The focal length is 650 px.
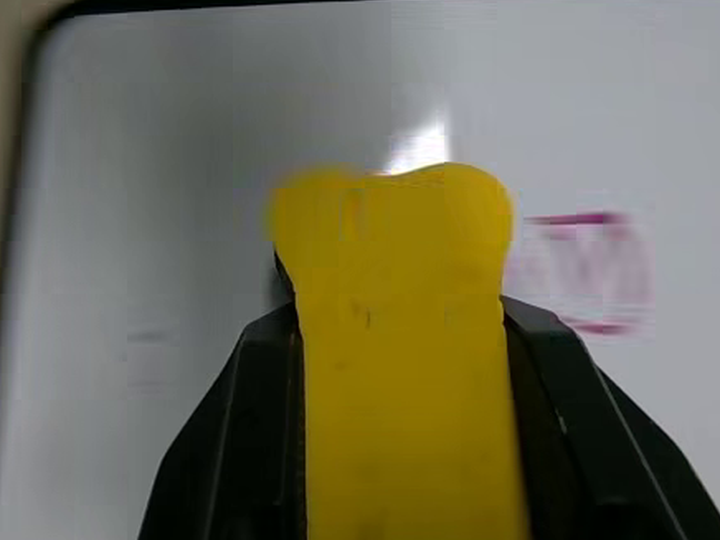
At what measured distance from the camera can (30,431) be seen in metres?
0.10

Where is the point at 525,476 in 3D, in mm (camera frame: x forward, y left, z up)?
(75, -19, -24)

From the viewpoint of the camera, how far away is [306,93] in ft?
0.38

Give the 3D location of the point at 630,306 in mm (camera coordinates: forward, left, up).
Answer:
(109, -44, -6)

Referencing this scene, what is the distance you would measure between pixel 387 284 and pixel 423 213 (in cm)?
1.2

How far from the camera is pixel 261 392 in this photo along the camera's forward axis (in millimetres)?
74

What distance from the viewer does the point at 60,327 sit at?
104 mm

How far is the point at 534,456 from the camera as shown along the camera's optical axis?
7.4 centimetres

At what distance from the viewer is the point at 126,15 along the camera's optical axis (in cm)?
12.0

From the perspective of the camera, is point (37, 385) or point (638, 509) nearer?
point (638, 509)

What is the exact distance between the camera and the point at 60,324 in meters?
0.10

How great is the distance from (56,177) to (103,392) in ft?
0.13

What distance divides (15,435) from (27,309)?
2.0 cm

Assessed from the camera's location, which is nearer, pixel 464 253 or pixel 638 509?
pixel 638 509

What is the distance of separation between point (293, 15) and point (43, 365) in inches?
2.98

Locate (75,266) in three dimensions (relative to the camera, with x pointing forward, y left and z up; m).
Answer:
(0.107, 0.048, 0.001)

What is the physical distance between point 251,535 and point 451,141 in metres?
0.08

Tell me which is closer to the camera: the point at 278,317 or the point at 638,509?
the point at 638,509

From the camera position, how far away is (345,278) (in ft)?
0.29

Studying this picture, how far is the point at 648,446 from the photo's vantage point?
0.229 feet
